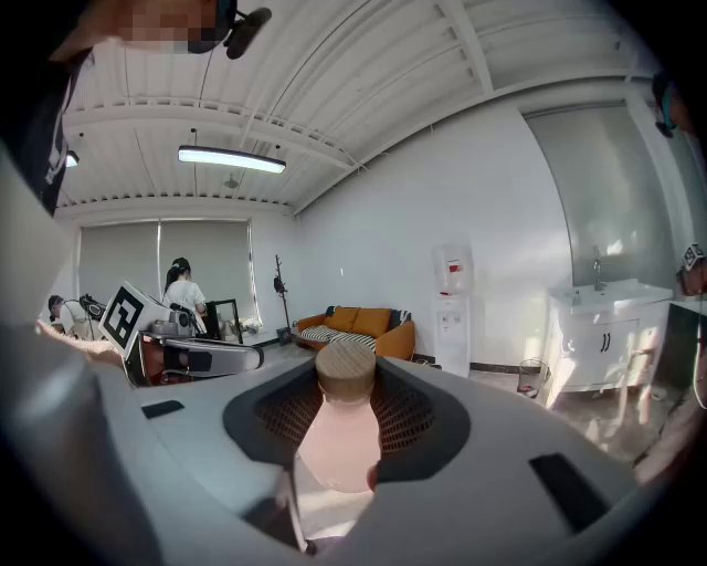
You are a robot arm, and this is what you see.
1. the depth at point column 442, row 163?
1.282 meters
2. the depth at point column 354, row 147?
1.778 meters
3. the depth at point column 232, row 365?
0.138 meters
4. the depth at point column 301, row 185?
2.702 meters
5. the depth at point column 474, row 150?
1.055 meters
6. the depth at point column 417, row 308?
1.628 meters
